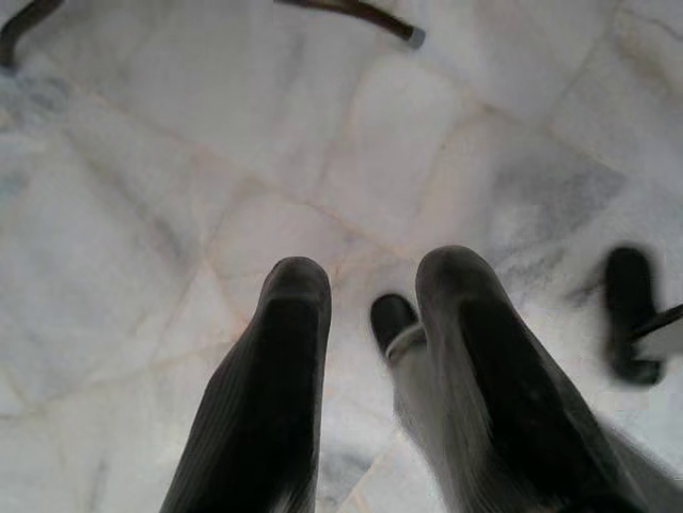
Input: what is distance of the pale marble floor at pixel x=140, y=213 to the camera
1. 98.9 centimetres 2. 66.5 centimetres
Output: 2. 66.5 centimetres
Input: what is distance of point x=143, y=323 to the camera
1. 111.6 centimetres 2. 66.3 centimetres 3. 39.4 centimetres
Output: 2. 66.3 centimetres
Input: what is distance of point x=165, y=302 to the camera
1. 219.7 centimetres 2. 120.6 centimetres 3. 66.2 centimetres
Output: 3. 66.2 centimetres
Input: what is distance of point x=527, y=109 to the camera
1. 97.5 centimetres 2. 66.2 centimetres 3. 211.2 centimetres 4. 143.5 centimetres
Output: 2. 66.2 centimetres
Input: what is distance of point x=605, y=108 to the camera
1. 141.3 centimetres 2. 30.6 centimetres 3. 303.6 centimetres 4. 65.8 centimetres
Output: 4. 65.8 centimetres
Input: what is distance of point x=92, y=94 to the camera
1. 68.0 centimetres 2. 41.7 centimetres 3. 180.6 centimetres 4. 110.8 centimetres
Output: 1. 68.0 centimetres
